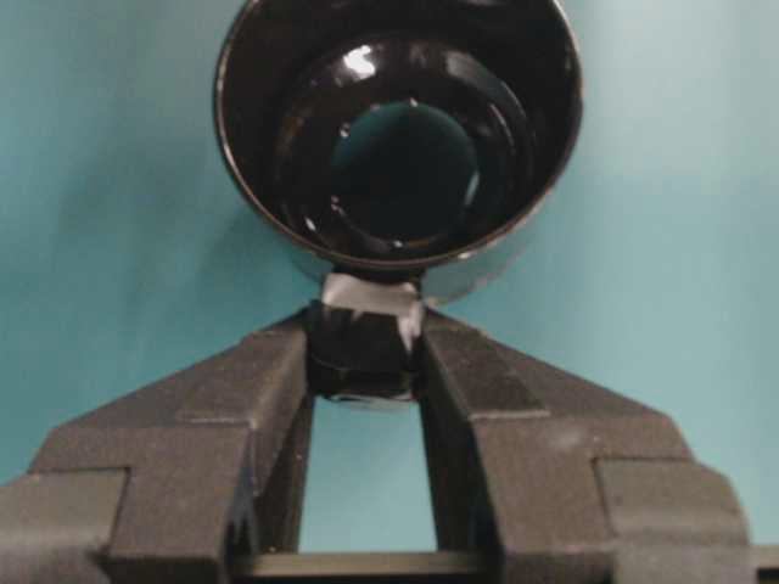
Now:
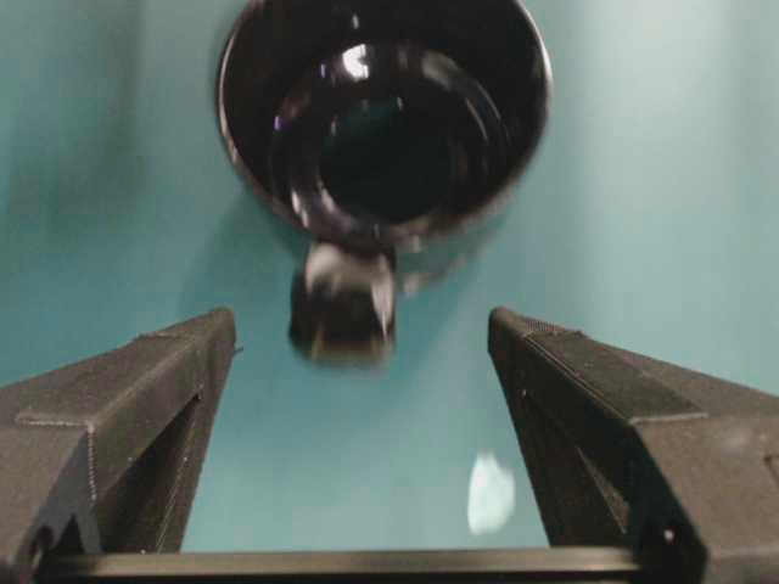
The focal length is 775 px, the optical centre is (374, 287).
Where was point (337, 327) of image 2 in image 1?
moved
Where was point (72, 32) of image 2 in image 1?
out of view
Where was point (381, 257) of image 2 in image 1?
moved
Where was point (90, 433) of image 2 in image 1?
on the gripper
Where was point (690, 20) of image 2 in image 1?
out of view
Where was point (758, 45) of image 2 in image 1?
out of view
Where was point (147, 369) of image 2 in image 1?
on the gripper
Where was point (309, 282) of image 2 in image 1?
moved
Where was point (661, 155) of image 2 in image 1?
out of view
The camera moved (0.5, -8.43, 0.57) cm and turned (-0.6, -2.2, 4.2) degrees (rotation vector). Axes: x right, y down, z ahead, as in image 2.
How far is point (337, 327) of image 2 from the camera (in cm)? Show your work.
In image 1: it moved, so can't triangulate
Depth by eye ≈ 15.4 cm
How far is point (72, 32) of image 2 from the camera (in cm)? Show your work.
In image 1: out of view, so can't triangulate
Depth by eye ≈ 24.2 cm
